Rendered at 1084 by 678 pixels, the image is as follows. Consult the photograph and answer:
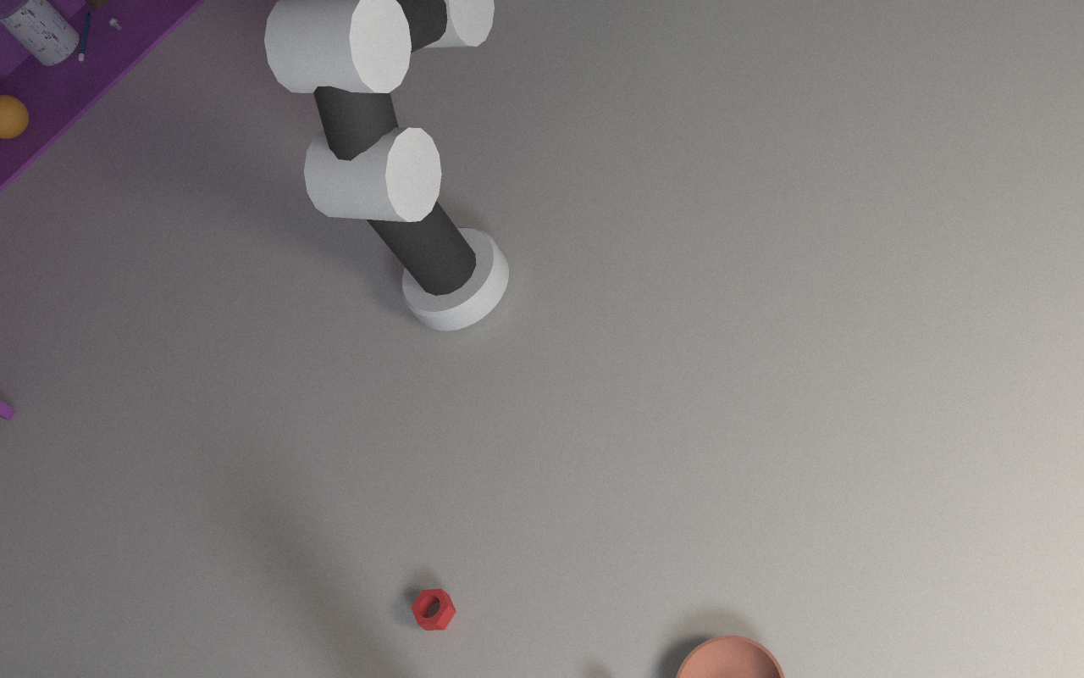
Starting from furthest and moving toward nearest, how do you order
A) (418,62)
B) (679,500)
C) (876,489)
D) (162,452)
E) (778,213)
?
(418,62) → (162,452) → (778,213) → (679,500) → (876,489)

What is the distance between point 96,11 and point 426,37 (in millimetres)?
950

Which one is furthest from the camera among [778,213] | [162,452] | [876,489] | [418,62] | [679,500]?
[418,62]

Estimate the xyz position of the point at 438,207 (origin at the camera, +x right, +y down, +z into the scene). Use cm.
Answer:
(-10.2, -12.9, 111.2)

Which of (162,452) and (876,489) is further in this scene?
(162,452)

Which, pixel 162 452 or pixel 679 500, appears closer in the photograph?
pixel 679 500

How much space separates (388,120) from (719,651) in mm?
539

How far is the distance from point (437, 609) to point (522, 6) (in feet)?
2.56

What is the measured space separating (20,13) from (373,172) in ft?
3.24

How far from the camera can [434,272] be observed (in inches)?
44.85

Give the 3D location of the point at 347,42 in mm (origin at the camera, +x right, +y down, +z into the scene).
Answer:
(-162, -247, 946)

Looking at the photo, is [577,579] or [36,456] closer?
[577,579]

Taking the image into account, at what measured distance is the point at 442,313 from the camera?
116.1cm

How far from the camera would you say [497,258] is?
3.851 ft

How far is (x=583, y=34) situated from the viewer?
135.6 centimetres

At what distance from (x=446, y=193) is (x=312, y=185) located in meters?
0.27

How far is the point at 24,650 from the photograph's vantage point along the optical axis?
3.868 feet

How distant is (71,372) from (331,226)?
1.217 ft

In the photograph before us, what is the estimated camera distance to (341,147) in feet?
3.35

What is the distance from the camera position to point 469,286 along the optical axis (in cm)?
116.4

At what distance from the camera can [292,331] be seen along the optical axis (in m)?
1.28

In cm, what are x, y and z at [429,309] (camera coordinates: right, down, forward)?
(-11.6, -3.0, 116.7)

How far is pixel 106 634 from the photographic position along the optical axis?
1149 millimetres
